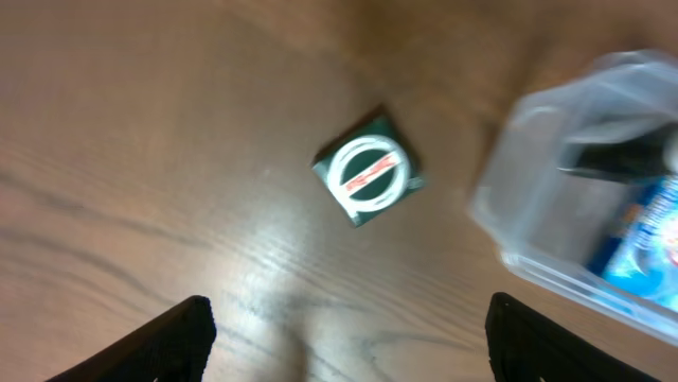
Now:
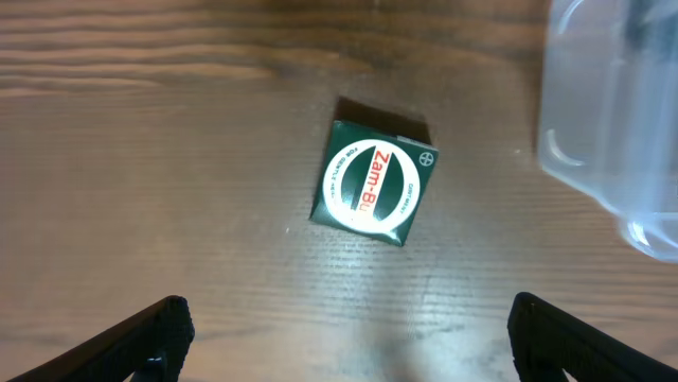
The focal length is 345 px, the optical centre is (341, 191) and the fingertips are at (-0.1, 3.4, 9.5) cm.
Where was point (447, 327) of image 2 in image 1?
[352, 304]
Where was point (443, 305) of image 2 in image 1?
[357, 285]
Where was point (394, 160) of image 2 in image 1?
[393, 169]
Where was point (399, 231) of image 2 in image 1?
[361, 216]
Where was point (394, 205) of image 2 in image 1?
[371, 197]
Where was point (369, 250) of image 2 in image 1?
[322, 217]
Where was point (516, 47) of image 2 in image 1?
[485, 117]
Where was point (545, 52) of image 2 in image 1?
[502, 131]
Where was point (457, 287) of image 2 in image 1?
[372, 274]
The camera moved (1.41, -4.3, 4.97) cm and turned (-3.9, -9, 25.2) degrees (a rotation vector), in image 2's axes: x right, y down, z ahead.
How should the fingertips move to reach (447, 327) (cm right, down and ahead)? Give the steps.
In image 1: (352, 304)
Lens distortion: small
With the camera's turn undone = (352, 304) rotated by (3.9, 9, -25.2) degrees = (447, 255)
Disparity in y = 255 − 327 = -72 px
Pixels from centre = 255 − 191 = 64 px
Depth = (focal length × move down − pixels from centre × move ahead) ÷ disparity = (345 × (-4.3) − 64 × 4.97) ÷ (-72) = (-1483.5 − 318.08) ÷ (-72) = -1801.58 ÷ (-72) = 25.0 cm
Right of the camera = (x − centre x) × depth ÷ focal length = (447 − 341) × 25.0 ÷ 345 = 7.7 cm
Down from the camera = (y − centre y) × depth ÷ focal length = (327 − 191) × 25.0 ÷ 345 = 9.9 cm
From the fingertips = (right, down, depth) − fingertips = (7.7, 9.9, 25.0) − (-0.1, 3.4, 9.5) = (7.8, 6.5, 15.5) cm
Between the fingers? no
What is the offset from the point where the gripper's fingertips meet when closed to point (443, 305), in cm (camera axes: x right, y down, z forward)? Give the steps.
In image 1: (357, 285)
Lens distortion: small
With the camera's turn undone = (357, 285) rotated by (3.9, 9, -25.2) degrees = (444, 235)
Disparity in y = 235 − 305 = -70 px
Pixels from centre = 235 − 191 = 44 px
Depth = (focal length × move down − pixels from centre × move ahead) ÷ disparity = (345 × (-4.3) − 44 × 4.97) ÷ (-70) = (-1483.5 − 218.68) ÷ (-70) = -1702.18 ÷ (-70) = 24.3 cm
Right of the camera = (x − centre x) × depth ÷ focal length = (443 − 341) × 24.3 ÷ 345 = 7.2 cm
Down from the camera = (y − centre y) × depth ÷ focal length = (305 − 191) × 24.3 ÷ 345 = 8.0 cm
From the fingertips = (right, down, depth) − fingertips = (7.2, 8.0, 24.3) − (-0.1, 3.4, 9.5) = (7.3, 4.6, 14.8) cm
Between the fingers? no
